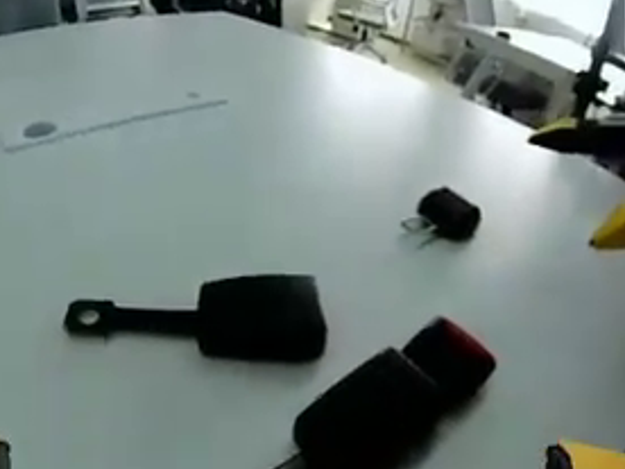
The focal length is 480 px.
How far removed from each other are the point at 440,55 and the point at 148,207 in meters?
4.727

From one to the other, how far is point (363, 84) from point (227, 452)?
650 millimetres

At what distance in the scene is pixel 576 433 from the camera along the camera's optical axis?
261 mm

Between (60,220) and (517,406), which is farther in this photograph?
(60,220)

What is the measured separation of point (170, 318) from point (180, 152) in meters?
0.228

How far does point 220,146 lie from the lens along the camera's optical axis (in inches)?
19.08

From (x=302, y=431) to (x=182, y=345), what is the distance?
9.4 cm

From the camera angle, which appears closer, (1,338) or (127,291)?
(1,338)

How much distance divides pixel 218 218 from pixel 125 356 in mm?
154

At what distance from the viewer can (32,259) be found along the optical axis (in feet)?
0.975

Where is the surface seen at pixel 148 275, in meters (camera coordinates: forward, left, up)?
(0.313, 0.111, -0.028)

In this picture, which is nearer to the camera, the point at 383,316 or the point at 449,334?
the point at 449,334

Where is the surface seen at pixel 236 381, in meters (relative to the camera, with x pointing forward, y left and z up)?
(0.258, 0.042, -0.083)

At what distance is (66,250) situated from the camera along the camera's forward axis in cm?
31.2

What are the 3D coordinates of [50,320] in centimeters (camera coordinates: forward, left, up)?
(26.0, 15.9, -5.4)

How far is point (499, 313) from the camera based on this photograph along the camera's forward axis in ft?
1.143

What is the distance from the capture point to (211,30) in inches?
35.98

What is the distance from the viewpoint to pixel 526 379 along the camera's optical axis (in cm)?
29.5

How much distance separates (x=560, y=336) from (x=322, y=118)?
0.389 meters

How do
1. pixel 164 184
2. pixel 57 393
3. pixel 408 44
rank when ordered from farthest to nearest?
1. pixel 408 44
2. pixel 164 184
3. pixel 57 393

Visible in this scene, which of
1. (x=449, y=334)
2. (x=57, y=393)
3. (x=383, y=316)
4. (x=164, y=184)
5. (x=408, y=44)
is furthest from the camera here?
(x=408, y=44)

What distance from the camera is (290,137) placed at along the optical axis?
20.88 inches

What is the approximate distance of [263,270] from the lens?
1.111ft
